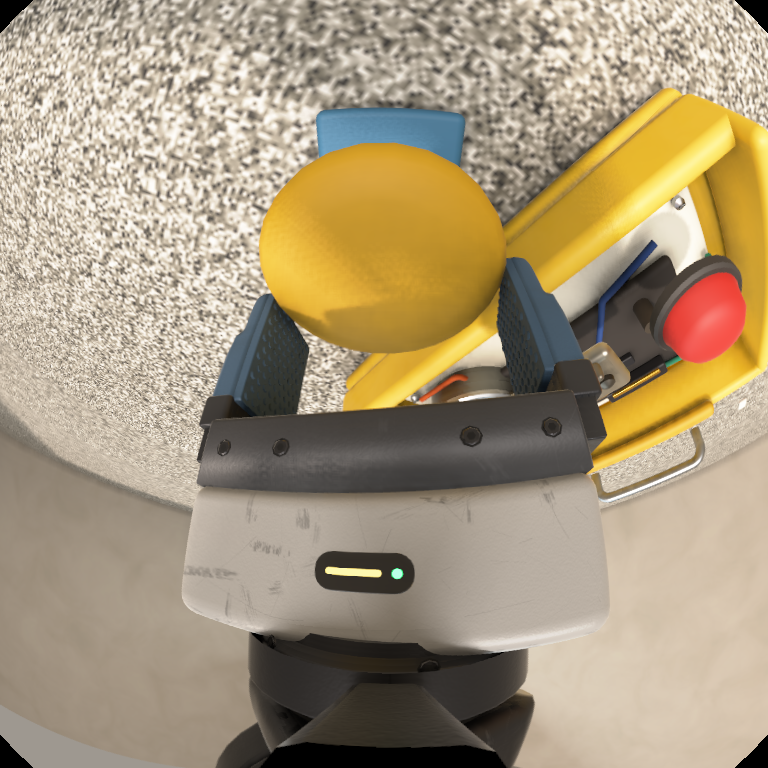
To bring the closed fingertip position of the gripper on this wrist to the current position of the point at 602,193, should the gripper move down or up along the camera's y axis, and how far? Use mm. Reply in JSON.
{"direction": "up", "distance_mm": 87}

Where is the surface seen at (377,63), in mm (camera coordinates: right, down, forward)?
(-4, -203, 124)

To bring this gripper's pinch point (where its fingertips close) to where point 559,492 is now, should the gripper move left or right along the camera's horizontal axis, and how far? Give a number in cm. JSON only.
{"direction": "right", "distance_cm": 3.0}

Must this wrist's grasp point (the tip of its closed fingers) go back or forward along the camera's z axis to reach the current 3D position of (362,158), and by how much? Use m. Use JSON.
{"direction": "back", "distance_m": 0.057}

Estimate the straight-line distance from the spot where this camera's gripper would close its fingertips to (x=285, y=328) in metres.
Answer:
0.05

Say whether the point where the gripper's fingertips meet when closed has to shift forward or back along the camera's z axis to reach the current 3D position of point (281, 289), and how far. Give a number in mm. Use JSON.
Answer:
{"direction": "back", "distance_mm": 20}

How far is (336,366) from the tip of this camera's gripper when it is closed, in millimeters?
278

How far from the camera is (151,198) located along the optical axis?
0.19 metres

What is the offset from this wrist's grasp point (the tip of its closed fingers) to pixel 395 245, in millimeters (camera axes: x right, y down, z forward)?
(0, -10, -38)

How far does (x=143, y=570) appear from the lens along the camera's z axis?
153.6 centimetres

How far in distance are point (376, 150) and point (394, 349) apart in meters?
0.08

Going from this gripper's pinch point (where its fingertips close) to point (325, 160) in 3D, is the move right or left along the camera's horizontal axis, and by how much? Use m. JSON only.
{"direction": "left", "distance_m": 0.020}

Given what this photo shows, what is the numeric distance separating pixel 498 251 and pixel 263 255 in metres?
0.08

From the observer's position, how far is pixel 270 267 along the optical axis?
0.10m

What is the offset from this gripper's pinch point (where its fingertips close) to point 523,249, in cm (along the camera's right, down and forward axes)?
(9.5, -6.3, 6.5)

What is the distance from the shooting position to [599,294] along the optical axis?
22.9 centimetres

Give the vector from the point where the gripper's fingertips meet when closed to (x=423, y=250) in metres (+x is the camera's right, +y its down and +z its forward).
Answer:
(0.009, -0.009, -0.037)

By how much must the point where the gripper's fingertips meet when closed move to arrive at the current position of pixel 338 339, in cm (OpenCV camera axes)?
(-2.3, 1.4, 0.1)

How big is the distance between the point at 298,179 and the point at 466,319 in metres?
0.08

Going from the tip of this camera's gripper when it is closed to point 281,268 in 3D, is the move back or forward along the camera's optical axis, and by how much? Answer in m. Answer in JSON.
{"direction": "back", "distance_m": 0.029}
